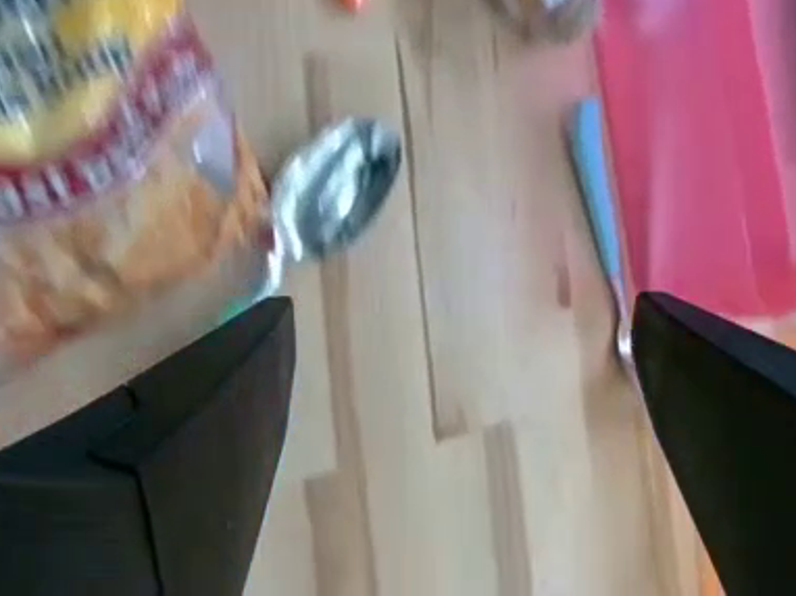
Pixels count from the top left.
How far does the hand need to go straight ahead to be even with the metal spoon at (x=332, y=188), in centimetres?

That'd be 13 cm.

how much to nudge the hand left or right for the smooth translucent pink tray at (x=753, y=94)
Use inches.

8 in to the right, roughly.

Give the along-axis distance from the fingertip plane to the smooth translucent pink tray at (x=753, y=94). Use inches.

14 in from the fingertips.

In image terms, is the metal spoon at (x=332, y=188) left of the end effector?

yes

